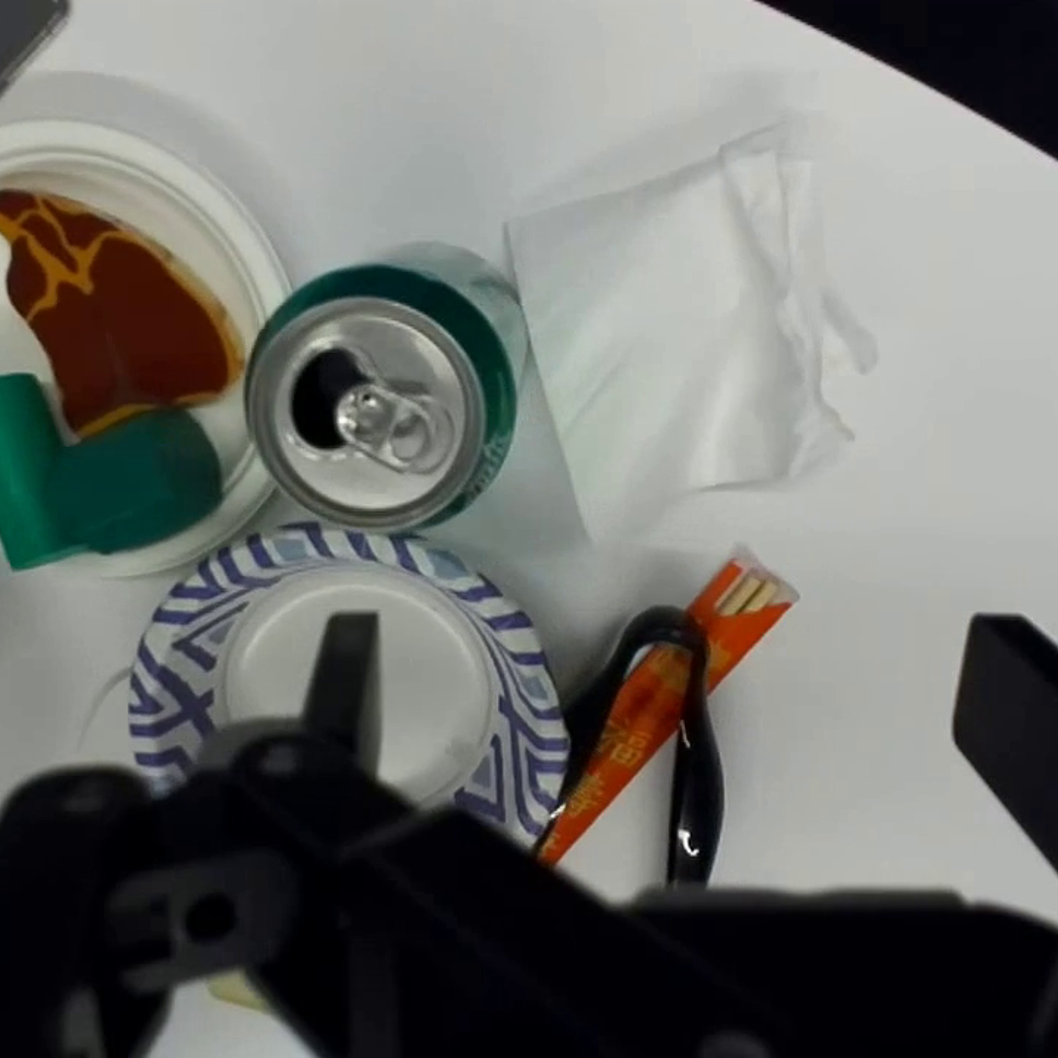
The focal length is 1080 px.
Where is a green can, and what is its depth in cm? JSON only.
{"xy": [388, 362], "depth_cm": 24.0}
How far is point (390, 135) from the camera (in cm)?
34.2
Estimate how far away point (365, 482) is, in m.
0.248
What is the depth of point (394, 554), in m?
0.344
